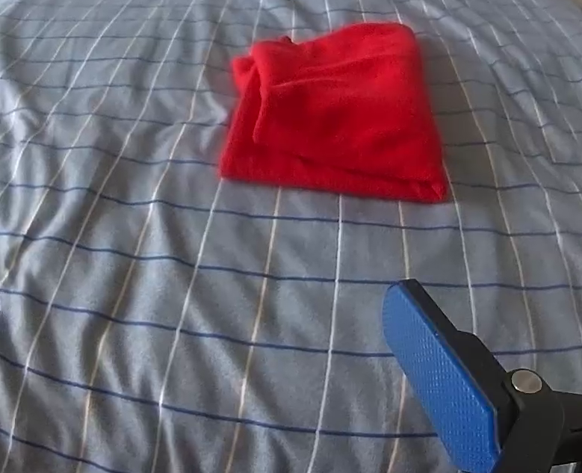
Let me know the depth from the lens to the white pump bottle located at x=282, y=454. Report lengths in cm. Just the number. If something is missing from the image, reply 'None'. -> None
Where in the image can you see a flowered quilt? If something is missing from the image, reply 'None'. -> None
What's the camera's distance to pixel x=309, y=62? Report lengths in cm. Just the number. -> 44.7
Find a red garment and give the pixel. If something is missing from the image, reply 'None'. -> x=336, y=113
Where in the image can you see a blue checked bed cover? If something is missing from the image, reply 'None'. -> x=82, y=116
